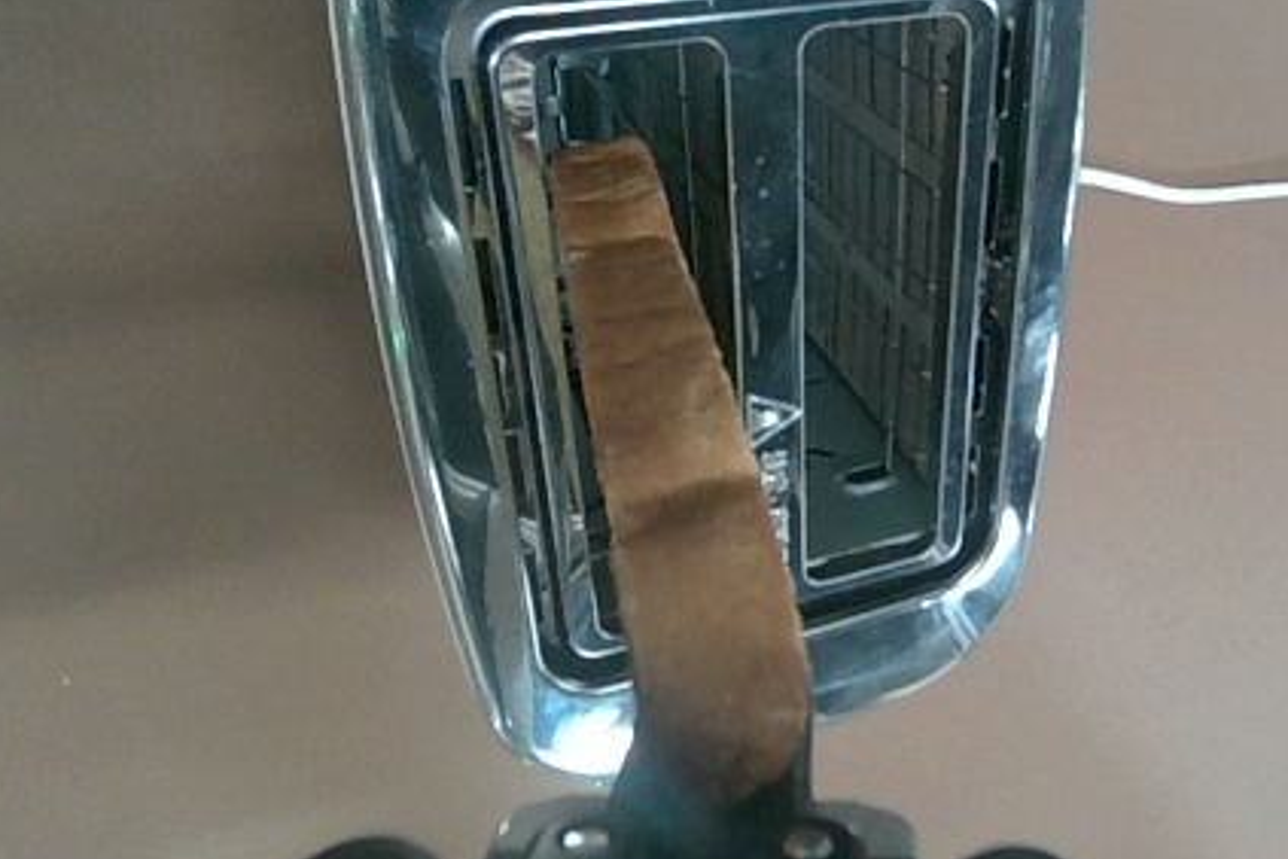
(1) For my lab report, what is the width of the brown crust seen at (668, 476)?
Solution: I'd put it at 0.020m.
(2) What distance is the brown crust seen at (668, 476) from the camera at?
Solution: The brown crust seen at (668, 476) sits about 0.151m away.
